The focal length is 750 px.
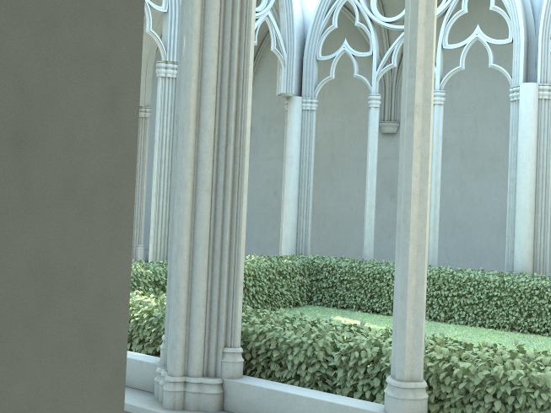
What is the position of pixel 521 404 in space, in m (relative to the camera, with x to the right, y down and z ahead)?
(1.48, 1.19, 4.59)

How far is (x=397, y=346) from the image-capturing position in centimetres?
469

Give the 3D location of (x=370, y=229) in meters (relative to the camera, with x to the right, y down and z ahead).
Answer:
(1.80, 0.44, 14.25)

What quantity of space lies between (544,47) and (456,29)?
551 cm

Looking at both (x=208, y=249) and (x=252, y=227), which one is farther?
(x=252, y=227)

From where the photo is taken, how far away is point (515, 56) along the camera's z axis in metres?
12.7

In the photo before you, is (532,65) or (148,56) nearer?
(532,65)

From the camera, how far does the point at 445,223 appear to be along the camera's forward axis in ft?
58.4

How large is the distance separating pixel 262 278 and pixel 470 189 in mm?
7221

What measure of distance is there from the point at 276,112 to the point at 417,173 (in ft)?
53.0

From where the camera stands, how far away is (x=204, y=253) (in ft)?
17.8

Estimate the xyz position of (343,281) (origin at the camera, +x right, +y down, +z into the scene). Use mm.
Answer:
(1208, 1351, 13512)

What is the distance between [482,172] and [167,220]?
856 cm

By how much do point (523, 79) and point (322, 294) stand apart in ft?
16.7

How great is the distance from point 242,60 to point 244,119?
0.43 meters

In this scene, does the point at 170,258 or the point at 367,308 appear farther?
the point at 367,308

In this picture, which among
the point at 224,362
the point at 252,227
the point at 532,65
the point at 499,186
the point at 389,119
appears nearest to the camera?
the point at 224,362

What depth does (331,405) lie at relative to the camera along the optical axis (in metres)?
4.92

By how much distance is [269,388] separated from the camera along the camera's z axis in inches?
204

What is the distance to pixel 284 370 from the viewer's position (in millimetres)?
5679

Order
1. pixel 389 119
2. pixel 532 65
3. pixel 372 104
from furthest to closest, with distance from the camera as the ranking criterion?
1. pixel 389 119
2. pixel 372 104
3. pixel 532 65

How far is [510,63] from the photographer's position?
1704cm

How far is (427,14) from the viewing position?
15.3 feet
